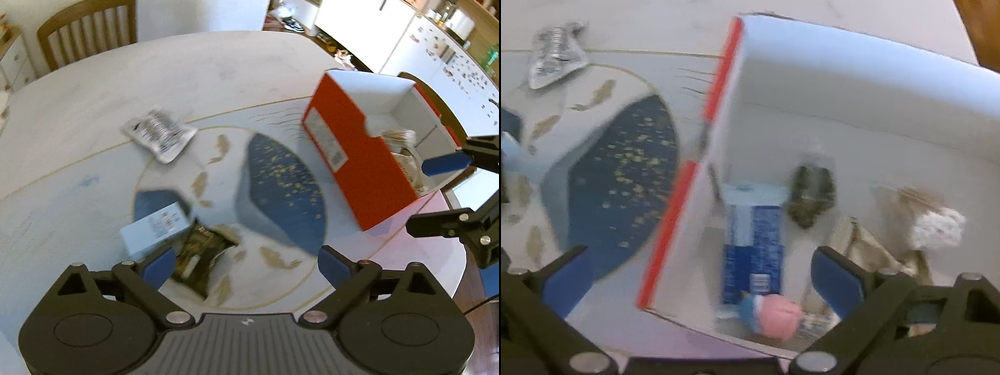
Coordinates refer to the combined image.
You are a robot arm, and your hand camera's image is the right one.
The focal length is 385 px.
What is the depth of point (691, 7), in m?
0.38
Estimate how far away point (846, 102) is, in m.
0.27
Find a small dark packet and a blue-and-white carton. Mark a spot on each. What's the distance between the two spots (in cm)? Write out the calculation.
Small dark packet: pixel (810, 194), depth ≈ 25.8 cm
Blue-and-white carton: pixel (753, 242), depth ≈ 25.3 cm
Gap in the image plane ≈ 5.0 cm
Depth gap = 25.8 − 25.3 = 0.5 cm
Total distance = √(gap in the image plane² + depth gap²) = √(5.0² + 0.5²) = 5.0 cm
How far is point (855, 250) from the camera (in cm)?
23.5
